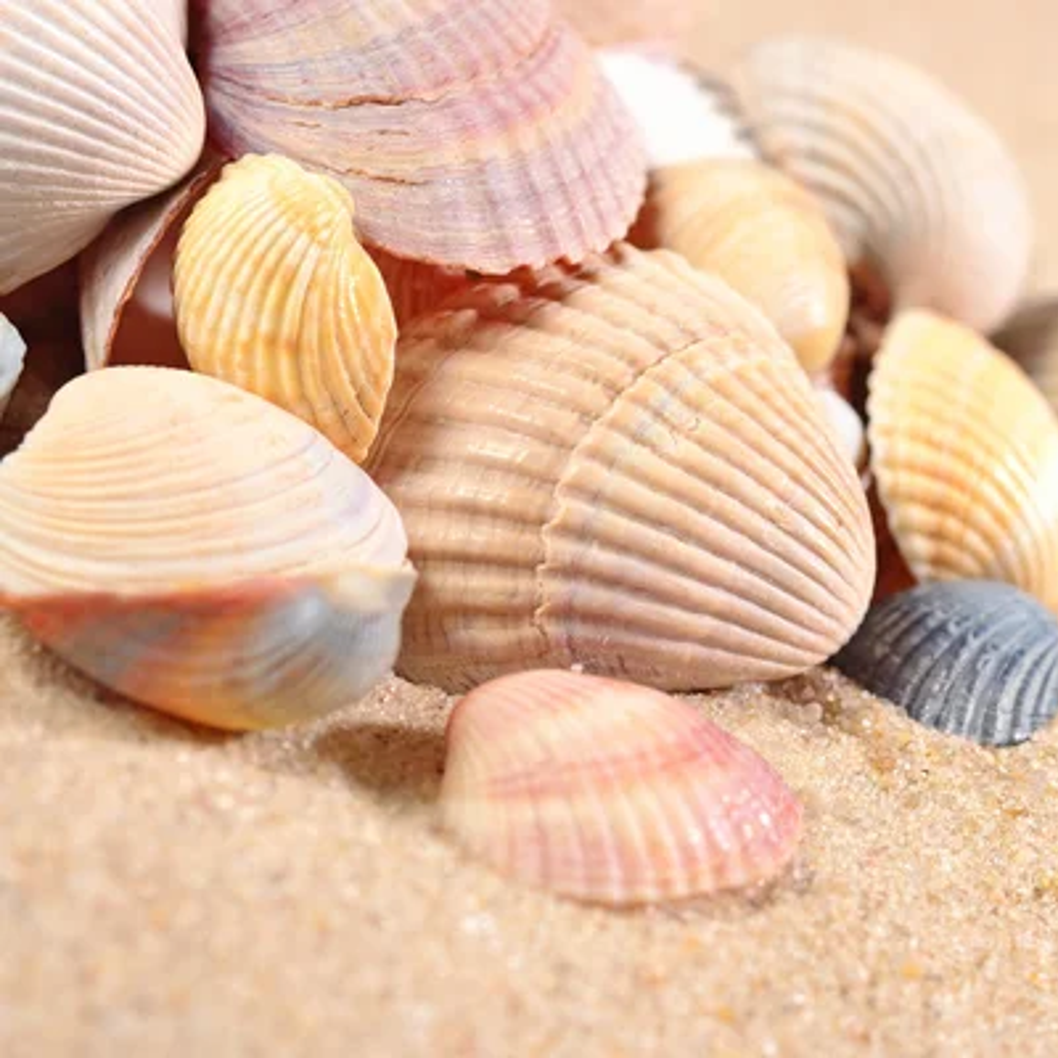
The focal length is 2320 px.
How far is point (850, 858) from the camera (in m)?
0.203
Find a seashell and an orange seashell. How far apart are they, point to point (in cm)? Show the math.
Seashell: at (620, 485), depth ≈ 21.3 cm
Orange seashell: at (612, 792), depth ≈ 19.2 cm
Gap in the image plane ≈ 2.6 cm
Depth gap = 21.3 - 19.2 = 2.1 cm
Distance = √(gap in the image plane² + depth gap²) = √(2.6² + 2.1²) = 3.3 cm
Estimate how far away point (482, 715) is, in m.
0.197
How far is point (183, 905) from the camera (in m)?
0.174
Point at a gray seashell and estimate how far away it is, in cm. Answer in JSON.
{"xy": [964, 659], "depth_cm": 22.7}
